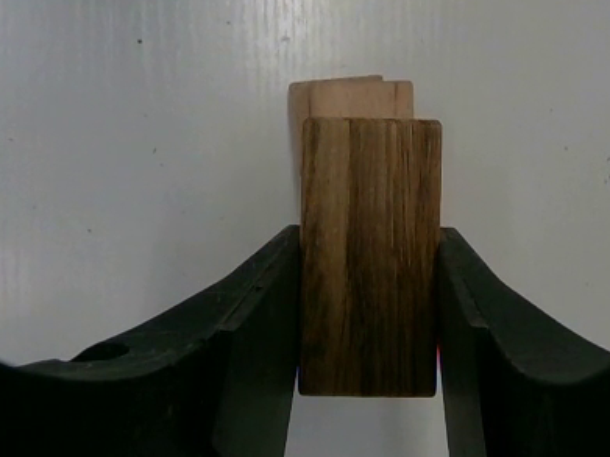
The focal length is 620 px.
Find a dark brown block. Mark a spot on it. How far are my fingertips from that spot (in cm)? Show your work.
Where the fingertips would meet: pixel (370, 241), depth: about 14.9 cm
Dark brown block: pixel (368, 170), depth: about 12.9 cm
Ahead = object depth - fingertip depth = 12.9 - 14.9 = -2.0 cm
Right of the fingertips: about 0.0 cm
Down from the fingertips: about -1.7 cm
Distance = sqrt(ahead^2 + right^2 + down^2) = sqrt((-2.0)^2 + 0.0^2 + (-1.7)^2) = 2.6 cm
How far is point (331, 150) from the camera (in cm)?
12.9
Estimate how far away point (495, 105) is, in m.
0.232
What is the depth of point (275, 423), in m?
0.109
